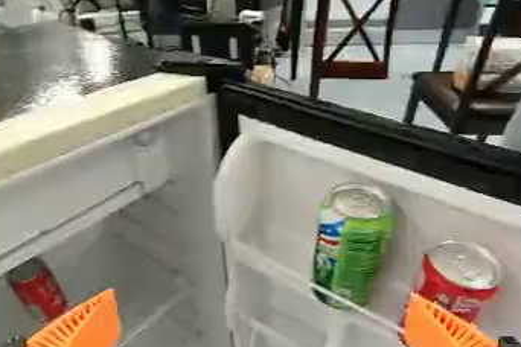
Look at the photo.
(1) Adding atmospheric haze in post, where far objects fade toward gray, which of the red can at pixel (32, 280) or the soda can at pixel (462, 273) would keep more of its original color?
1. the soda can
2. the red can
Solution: 1
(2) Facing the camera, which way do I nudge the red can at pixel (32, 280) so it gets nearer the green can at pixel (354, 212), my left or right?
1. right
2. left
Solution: 2
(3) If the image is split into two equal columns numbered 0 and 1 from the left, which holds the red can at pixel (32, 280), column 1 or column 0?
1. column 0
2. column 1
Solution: 1
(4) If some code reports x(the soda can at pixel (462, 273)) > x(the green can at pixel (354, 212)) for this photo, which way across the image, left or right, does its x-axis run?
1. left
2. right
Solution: 2
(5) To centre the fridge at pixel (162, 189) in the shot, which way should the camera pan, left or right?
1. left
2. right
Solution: 1
